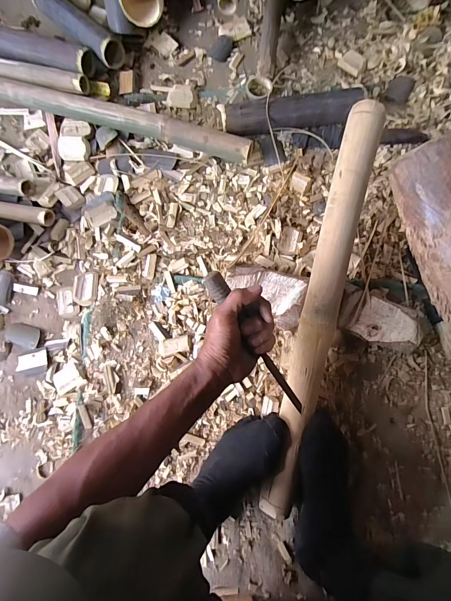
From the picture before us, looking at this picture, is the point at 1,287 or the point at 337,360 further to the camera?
the point at 1,287

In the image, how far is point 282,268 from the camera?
0.553 m

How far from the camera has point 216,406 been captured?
1.773ft

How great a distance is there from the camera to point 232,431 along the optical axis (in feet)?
1.686

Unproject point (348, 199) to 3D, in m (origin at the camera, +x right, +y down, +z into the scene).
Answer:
(0.187, -0.153, 0.459)

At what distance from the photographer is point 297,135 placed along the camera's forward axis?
1.910ft

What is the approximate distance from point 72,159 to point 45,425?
0.526 metres

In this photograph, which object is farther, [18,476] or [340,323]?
[18,476]

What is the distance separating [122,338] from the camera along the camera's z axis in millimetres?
574

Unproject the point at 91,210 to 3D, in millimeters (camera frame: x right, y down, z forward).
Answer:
(-266, -178, 608)

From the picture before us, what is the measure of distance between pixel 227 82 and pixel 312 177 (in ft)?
0.919

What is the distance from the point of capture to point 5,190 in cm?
60.7

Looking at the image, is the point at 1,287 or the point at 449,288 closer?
the point at 449,288

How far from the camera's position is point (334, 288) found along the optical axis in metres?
0.463

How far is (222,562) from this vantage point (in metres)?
0.497

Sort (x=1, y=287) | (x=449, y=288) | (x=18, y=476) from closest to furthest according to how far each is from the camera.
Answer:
(x=449, y=288) < (x=18, y=476) < (x=1, y=287)

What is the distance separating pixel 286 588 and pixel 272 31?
3.257ft

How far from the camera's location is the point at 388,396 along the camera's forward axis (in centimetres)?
52.0

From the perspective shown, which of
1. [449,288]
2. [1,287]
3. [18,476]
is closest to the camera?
[449,288]

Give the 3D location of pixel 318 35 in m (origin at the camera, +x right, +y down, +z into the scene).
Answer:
(0.197, -0.555, 0.633)

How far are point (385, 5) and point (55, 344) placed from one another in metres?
0.958

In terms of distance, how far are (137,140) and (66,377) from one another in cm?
49.4

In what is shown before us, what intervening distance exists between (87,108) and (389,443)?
2.728 ft
